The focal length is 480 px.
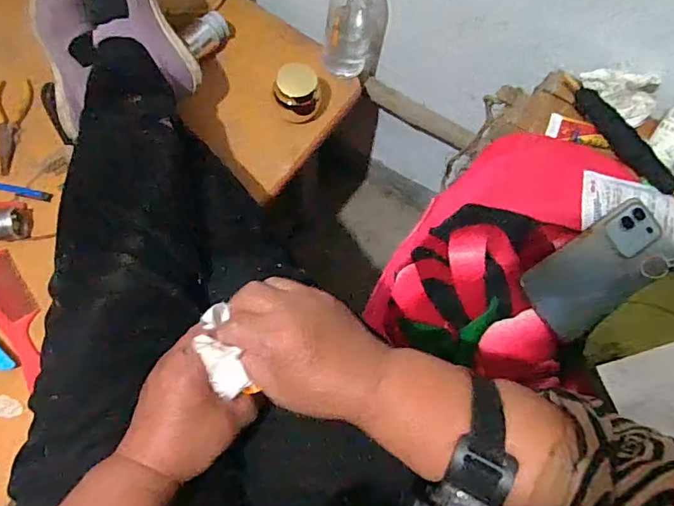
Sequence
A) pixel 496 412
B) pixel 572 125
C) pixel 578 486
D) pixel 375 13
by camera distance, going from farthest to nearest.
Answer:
pixel 375 13
pixel 572 125
pixel 496 412
pixel 578 486

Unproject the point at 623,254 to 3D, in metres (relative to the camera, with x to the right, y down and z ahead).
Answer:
(0.282, 0.001, 0.492)

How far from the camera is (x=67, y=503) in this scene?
310 millimetres

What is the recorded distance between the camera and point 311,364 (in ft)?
1.04

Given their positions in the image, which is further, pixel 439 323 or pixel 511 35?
pixel 511 35

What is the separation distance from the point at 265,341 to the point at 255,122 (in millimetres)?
478

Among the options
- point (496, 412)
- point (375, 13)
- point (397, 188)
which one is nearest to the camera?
point (496, 412)

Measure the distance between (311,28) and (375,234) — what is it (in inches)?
19.43

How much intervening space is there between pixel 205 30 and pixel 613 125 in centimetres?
55.9

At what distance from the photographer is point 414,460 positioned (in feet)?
1.02

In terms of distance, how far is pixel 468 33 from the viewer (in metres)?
0.65

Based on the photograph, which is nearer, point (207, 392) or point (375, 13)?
point (207, 392)

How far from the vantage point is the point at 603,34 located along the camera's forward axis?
55.4 centimetres

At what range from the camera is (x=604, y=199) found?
51.6 centimetres

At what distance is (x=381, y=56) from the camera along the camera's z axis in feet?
2.56

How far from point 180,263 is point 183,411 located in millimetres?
197

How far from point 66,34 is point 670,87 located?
68.9 cm

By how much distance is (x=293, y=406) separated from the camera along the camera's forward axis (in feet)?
1.10

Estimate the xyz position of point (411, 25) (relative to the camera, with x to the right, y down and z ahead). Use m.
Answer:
(0.105, -0.322, 0.686)

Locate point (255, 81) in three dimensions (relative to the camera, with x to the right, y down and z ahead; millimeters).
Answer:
(-127, -266, 742)

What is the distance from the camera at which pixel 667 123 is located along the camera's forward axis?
0.53 m

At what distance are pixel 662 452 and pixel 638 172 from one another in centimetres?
35.6

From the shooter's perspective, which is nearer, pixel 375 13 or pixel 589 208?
pixel 589 208
